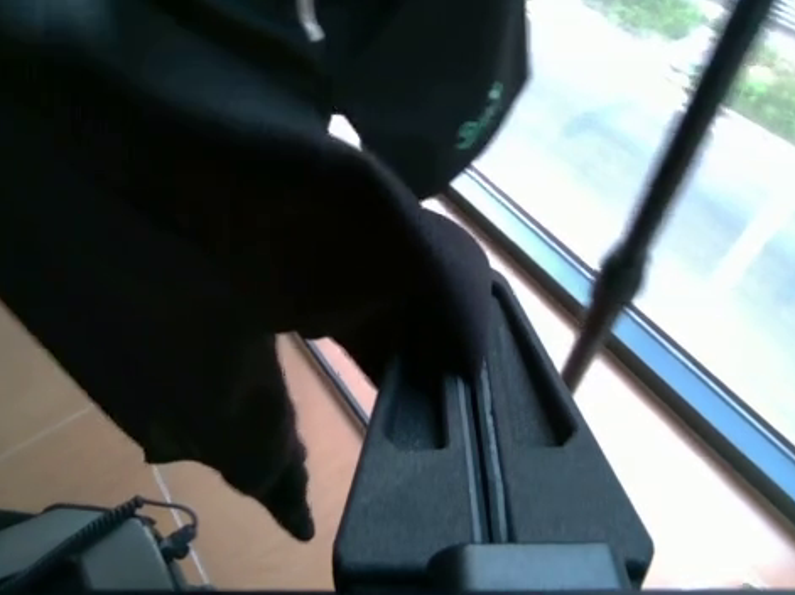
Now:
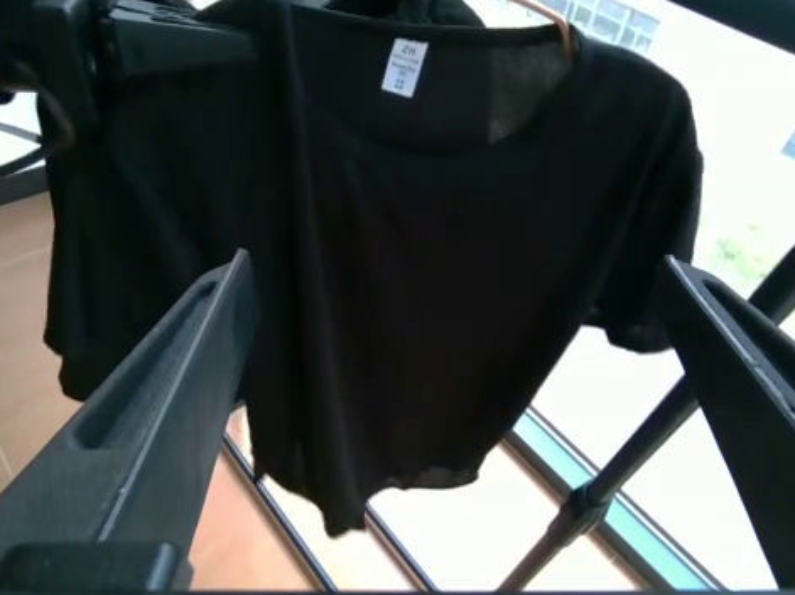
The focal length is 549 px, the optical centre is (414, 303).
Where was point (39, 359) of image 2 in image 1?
hidden
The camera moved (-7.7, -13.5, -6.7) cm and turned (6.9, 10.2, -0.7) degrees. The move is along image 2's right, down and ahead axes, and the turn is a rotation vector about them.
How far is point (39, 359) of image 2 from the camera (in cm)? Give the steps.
Match in image 1: hidden, so can't triangulate
Depth by eye ≈ 128.1 cm
